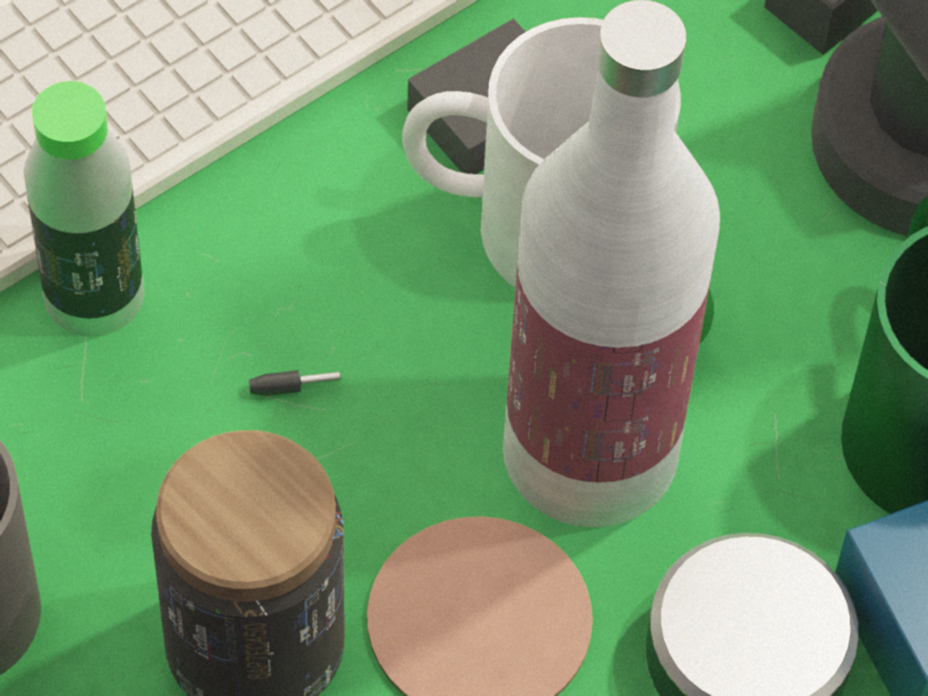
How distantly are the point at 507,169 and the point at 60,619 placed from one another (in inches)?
10.50

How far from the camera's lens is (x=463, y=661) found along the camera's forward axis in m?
1.327

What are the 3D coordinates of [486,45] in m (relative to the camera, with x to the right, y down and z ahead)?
(0.010, -0.138, 1.463)

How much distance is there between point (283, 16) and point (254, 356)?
0.569ft

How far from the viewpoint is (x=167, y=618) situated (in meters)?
1.269

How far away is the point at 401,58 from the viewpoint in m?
1.488

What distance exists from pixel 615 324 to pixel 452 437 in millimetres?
182

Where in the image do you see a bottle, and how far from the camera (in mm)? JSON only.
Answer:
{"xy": [611, 289], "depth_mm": 1203}

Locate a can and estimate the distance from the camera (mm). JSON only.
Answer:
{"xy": [750, 622], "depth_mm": 1305}

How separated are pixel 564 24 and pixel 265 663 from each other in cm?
30.9

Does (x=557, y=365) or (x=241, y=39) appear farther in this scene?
(x=241, y=39)

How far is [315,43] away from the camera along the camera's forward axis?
1.470 meters

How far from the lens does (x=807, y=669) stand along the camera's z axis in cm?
129.5

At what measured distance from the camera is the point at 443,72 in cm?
145.5

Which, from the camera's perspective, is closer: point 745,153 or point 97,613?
point 97,613

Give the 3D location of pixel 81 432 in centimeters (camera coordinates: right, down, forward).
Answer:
(-16.5, 3.7, 138.2)

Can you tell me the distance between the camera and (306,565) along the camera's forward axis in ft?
3.991

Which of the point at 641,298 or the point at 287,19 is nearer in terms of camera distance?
the point at 641,298

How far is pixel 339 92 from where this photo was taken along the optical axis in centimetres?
147.7
